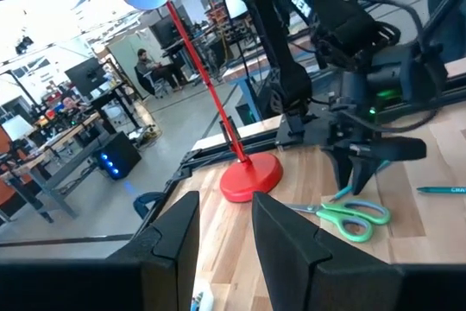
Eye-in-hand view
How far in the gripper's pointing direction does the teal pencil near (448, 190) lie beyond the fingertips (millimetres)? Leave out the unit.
259
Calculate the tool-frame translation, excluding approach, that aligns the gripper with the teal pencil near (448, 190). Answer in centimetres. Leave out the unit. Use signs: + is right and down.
(33.8, 12.2)
